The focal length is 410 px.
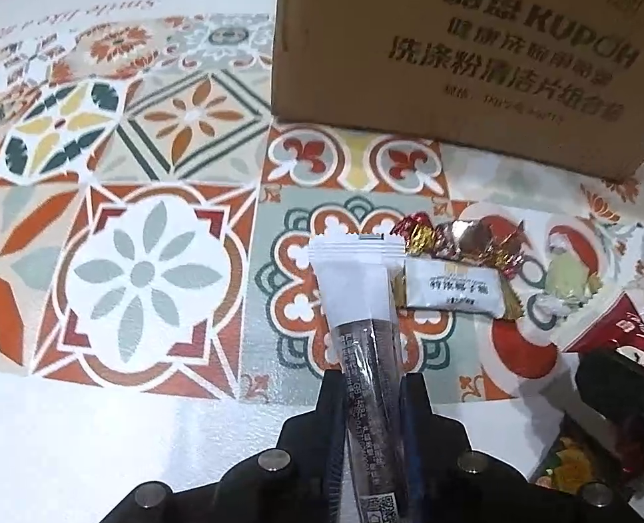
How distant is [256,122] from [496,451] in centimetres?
19.4

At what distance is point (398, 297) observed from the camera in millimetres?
158

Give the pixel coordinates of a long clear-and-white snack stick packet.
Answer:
(361, 321)

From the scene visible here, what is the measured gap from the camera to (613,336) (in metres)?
0.100

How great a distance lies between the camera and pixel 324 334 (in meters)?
0.152

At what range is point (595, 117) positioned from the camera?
6.93 inches

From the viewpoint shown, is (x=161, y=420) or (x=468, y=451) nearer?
(x=468, y=451)

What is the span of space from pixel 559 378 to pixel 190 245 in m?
0.166

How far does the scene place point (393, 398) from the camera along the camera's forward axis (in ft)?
0.390

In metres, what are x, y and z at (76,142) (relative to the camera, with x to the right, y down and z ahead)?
(-0.142, -0.068, 0.197)

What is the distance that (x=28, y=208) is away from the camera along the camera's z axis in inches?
6.75

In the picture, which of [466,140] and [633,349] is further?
[466,140]

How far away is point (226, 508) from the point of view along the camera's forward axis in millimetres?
64

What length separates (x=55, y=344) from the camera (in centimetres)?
13.8

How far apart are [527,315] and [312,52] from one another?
152 mm

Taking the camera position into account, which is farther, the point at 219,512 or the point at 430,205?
the point at 430,205

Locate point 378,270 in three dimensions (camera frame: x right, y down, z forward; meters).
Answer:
(0.020, 0.003, 0.147)
